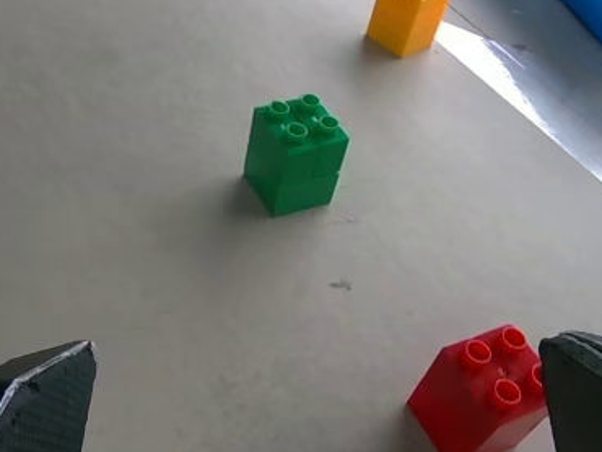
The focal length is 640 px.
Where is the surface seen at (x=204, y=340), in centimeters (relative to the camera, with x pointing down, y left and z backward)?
(4.2, 3.6, -22.7)

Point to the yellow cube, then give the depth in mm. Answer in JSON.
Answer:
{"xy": [405, 8], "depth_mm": 364}

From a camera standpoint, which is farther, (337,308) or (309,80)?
(309,80)

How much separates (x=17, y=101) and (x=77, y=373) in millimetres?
244

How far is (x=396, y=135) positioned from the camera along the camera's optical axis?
1.077 feet

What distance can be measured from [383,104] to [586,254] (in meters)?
0.13

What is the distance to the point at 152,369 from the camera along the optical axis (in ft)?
0.70

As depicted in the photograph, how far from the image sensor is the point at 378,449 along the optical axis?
209 millimetres

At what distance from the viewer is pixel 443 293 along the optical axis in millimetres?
262

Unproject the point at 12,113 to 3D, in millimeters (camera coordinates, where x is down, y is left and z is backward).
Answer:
(-52, 134, -292)

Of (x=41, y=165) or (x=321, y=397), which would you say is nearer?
(x=321, y=397)

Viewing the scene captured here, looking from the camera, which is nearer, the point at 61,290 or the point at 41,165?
the point at 61,290

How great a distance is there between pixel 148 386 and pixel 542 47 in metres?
0.33

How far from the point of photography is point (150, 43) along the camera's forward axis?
0.35 meters

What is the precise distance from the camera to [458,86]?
1.210 feet

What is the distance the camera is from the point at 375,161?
0.31 m

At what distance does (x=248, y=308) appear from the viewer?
0.24 m

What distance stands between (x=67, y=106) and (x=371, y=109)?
0.15 m
